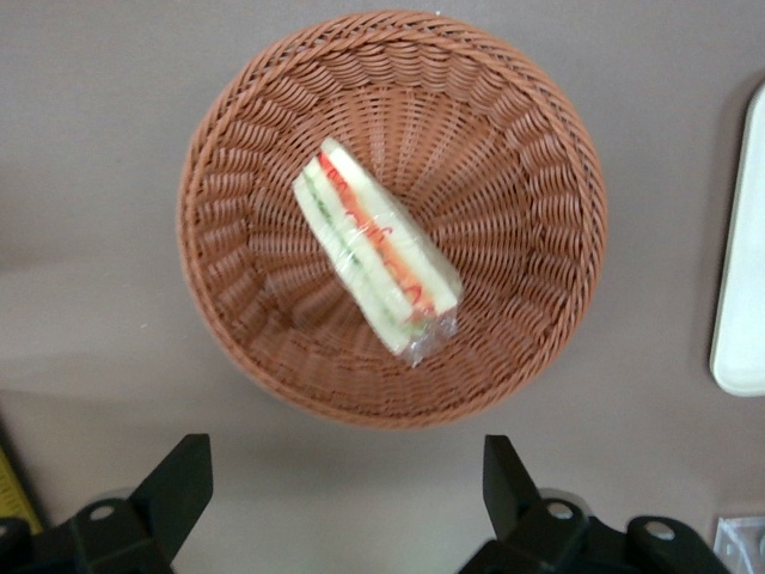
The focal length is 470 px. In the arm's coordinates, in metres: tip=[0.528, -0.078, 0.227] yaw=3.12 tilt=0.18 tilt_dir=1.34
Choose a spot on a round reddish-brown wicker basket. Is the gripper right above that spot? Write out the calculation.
Round reddish-brown wicker basket: at (526, 144)
Going straight down, the gripper lands at: (370, 319)
Gap right in the picture ~ 0.104 m
Gap up in the picture ~ 0.092 m
Picture right, in the arm's axes = (cos(yaw), sin(yaw)) = (cos(3.12), sin(3.12)) = (-1.000, 0.022)
Picture up, in the arm's axes = (-sin(yaw), cos(yaw)) = (-0.022, -1.000)
Move = gap right * picture right + gap up * picture up = 0.104 * (-1.000, 0.022) + 0.092 * (-0.022, -1.000) = (-0.106, -0.090) m
Goal = tip + move = (0.528, -0.078) + (-0.106, -0.090) = (0.422, -0.168) m
Length of the move = sqrt((-0.106)**2 + (-0.090)**2) = 0.139 m
Lined up (within 0.02 m)? 0.139 >= 0.02, so no
